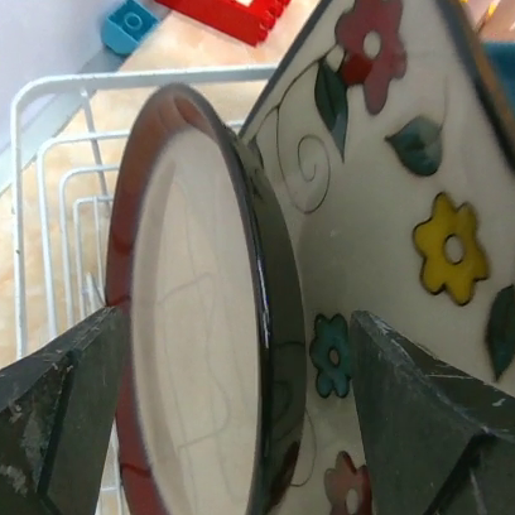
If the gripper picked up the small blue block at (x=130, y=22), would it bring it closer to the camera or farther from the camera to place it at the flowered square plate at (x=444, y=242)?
Closer
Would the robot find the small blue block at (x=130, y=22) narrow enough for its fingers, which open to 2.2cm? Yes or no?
No
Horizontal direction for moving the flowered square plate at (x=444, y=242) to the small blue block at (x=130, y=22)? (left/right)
Left
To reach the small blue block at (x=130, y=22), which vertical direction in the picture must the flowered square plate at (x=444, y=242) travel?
Up
